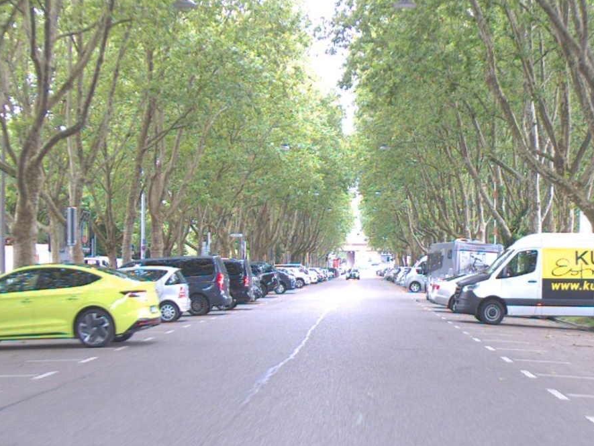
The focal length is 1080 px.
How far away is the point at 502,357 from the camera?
18039 mm

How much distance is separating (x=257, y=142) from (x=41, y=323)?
53117 millimetres

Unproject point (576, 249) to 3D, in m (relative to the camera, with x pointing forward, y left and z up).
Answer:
(30.61, -8.02, -0.72)

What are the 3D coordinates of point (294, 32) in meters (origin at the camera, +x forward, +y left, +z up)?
(54.58, 0.09, 9.03)

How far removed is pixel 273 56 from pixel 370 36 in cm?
519

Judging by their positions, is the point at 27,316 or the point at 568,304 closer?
the point at 27,316

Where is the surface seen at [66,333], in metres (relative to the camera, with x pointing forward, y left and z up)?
(21.52, 4.46, -2.06)

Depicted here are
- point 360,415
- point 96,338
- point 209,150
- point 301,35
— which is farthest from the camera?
point 209,150

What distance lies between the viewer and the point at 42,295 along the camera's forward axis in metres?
21.5

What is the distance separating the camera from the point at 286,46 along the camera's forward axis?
54.3 m

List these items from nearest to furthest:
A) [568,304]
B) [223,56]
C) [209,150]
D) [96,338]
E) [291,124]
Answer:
[96,338] < [568,304] < [223,56] < [209,150] < [291,124]

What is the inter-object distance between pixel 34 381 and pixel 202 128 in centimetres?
4688

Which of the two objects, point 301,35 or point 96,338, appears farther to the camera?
point 301,35

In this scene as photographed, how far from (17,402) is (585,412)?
655cm

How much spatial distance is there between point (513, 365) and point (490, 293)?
555 inches

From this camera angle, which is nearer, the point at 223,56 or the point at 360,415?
the point at 360,415

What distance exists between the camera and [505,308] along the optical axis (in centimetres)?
3067

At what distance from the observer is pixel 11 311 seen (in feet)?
70.9

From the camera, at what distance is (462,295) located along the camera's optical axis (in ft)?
102

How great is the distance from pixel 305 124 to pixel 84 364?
59.8 m

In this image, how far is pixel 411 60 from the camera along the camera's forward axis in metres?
43.0

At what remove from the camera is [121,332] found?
843 inches

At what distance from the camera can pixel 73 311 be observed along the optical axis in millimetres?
21462
